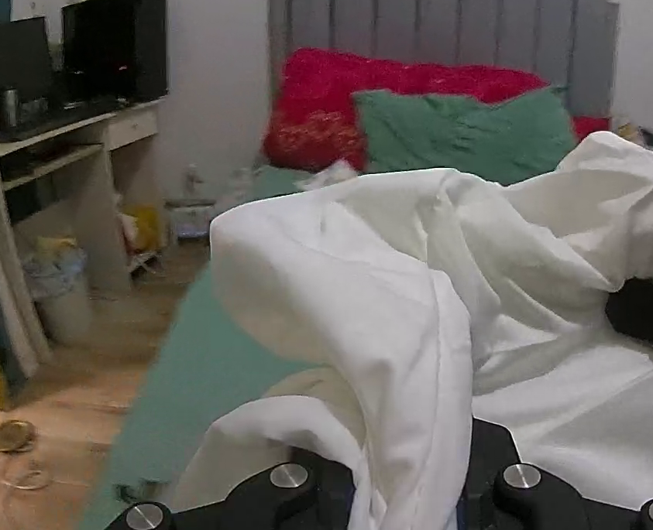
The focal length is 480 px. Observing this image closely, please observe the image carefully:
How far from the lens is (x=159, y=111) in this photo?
74.70 inches

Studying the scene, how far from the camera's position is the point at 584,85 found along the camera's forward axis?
1769 millimetres

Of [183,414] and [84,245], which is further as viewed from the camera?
[84,245]

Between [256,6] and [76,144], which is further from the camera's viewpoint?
[256,6]

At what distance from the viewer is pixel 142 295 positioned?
175.0cm

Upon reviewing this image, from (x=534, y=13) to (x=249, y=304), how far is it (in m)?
2.040

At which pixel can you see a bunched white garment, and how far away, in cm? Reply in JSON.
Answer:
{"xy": [486, 311], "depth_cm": 13.0}

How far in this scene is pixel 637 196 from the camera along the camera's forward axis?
12.2 centimetres

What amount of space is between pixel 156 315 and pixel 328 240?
1.634 meters

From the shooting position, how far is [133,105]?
1570mm

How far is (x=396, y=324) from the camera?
0.094 m

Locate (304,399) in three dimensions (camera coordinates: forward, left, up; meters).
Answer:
(0.092, 0.005, -0.026)

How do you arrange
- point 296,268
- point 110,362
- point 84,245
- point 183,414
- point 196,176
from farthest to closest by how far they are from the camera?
point 196,176 → point 84,245 → point 110,362 → point 183,414 → point 296,268

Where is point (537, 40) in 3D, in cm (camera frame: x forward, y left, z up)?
(170.0, -84.4, 94.5)

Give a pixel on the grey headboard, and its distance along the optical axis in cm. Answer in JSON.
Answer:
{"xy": [447, 1], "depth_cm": 165.6}

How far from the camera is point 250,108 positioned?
74.79 inches

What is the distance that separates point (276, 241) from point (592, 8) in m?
2.165

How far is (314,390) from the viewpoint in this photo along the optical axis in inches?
3.87

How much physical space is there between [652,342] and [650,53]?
231.3cm

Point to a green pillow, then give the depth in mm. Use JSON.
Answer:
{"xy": [462, 133], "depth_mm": 1285}
